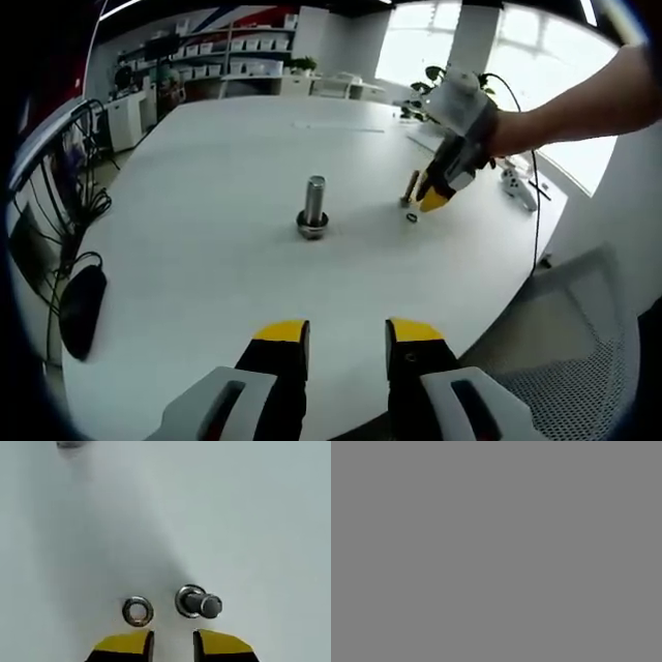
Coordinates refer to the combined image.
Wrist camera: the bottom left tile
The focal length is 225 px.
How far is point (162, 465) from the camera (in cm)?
16.2
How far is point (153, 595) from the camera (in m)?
0.138
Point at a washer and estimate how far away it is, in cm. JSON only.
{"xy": [138, 611], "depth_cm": 13.5}
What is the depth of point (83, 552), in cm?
14.4
